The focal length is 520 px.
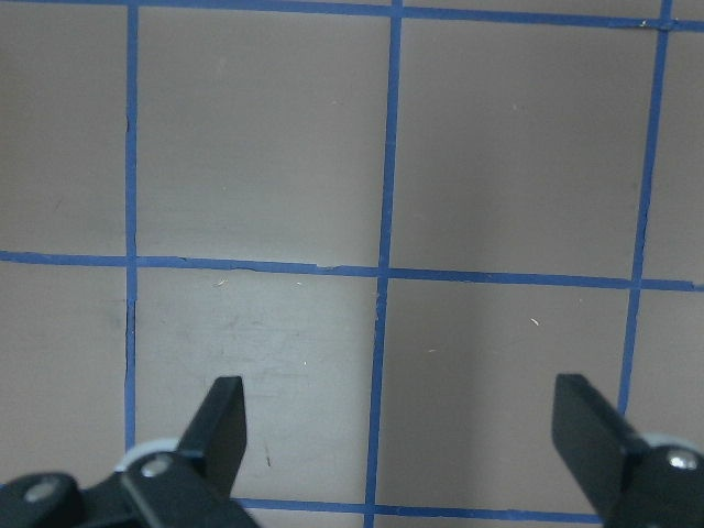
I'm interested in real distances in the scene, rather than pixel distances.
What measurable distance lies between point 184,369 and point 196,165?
19.6 cm

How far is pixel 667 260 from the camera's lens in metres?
0.488

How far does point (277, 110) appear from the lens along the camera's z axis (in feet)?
1.558

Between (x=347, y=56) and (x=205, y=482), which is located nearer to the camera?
(x=205, y=482)

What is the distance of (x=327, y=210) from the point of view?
484 millimetres

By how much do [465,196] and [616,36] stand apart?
0.197 metres

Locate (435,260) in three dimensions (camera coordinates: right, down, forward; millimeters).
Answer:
(70, -2, 489)

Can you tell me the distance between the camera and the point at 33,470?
1.683 feet

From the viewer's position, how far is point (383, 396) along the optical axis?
0.503 metres

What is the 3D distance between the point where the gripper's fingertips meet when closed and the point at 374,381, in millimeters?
351

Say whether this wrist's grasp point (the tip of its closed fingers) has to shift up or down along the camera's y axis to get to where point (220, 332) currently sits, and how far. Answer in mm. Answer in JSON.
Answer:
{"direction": "down", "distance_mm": 29}

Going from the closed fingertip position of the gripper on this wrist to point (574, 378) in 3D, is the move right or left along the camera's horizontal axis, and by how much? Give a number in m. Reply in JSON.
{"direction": "right", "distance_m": 0.046}

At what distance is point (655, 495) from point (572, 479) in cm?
48.6

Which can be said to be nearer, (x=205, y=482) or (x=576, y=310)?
(x=205, y=482)

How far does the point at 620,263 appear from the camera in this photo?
488mm

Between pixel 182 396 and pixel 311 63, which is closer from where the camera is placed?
pixel 311 63

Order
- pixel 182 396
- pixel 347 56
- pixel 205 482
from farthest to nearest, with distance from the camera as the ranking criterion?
pixel 182 396 > pixel 347 56 > pixel 205 482

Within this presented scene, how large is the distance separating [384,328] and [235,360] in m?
0.148

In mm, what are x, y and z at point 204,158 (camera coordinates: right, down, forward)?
(-146, -97, 480)

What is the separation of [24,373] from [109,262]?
0.142 m

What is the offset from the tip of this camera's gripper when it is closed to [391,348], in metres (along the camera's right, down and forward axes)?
(0.018, 0.044, 0.339)

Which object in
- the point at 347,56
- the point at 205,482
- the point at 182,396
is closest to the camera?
the point at 205,482

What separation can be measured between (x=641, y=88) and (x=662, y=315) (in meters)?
0.214

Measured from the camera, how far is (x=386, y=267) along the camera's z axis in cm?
49.0

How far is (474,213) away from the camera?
19.06 inches

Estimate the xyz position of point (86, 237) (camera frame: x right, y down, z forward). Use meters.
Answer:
(-0.261, -0.024, 0.488)

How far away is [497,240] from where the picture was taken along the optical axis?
0.486 metres
